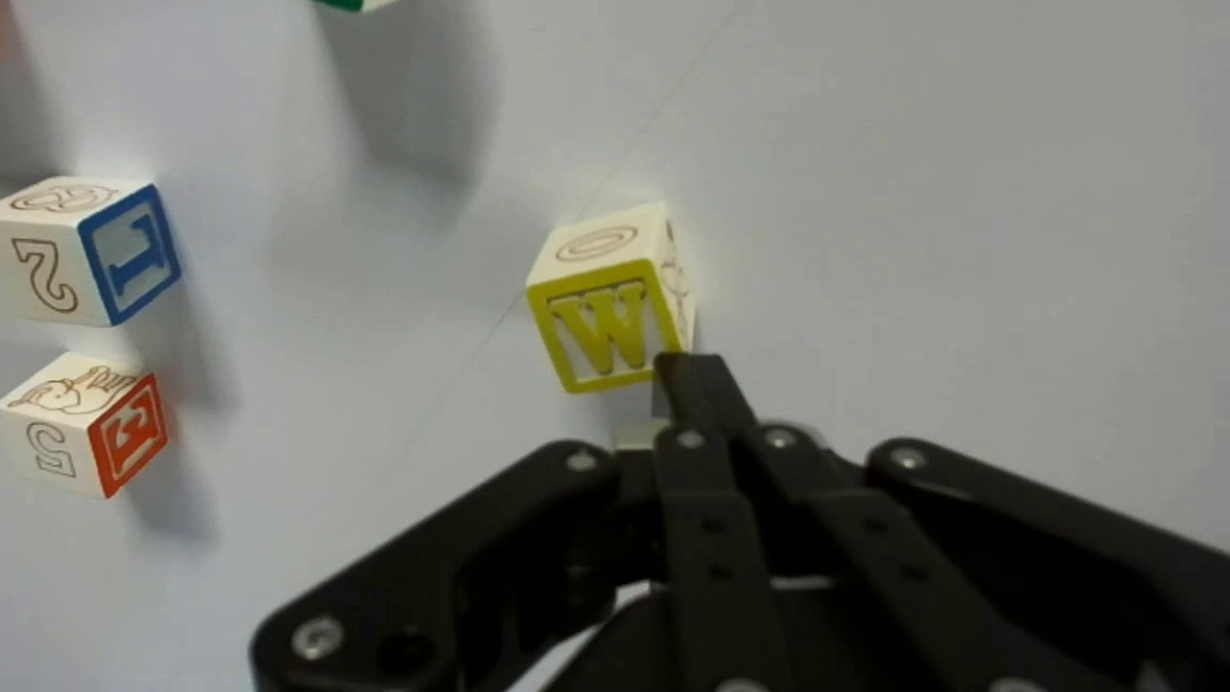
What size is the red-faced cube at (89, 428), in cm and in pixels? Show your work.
Real size ≈ 4.4 cm
Endpoints: (46, 368), (128, 481)
Size in pixels = √((128 - 46)² + (481 - 368)²) = 140 px
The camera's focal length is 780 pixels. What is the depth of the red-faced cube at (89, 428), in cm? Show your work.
Depth = focal length · real size / size in pixels = 780 · 4.4 / 140 = 24.5 cm
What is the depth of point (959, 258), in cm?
18.4
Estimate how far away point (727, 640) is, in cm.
7.6
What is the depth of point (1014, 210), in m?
0.176
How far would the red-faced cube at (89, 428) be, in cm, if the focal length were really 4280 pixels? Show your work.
Depth = focal length · real size / size in pixels = 4280 · 4.4 / 140 = 134.5 cm
